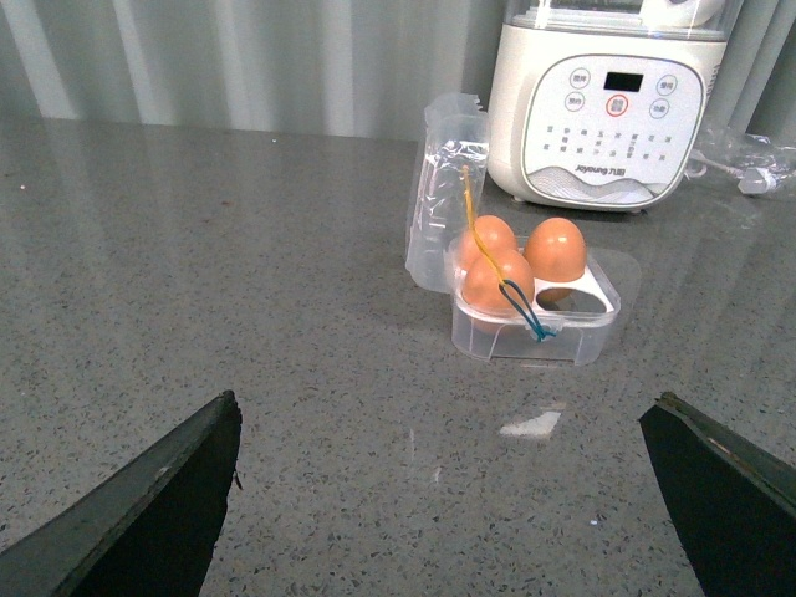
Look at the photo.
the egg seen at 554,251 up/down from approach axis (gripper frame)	6.1 cm down
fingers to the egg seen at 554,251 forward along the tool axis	21.8 cm
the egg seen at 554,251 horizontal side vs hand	Right
